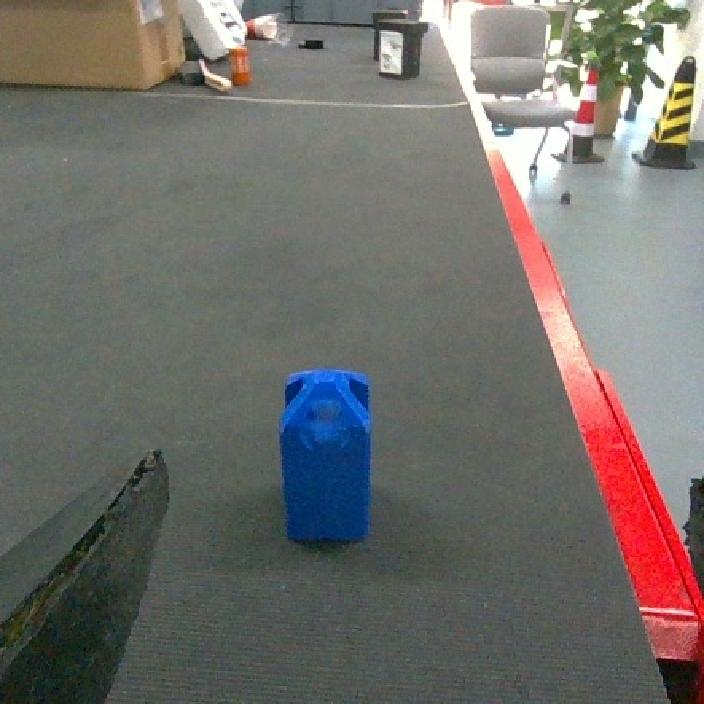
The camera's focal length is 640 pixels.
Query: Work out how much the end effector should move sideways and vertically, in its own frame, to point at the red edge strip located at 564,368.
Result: 5.6 inches to the right, then 8.3 inches down
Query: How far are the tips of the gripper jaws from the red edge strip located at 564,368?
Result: 17.2 inches
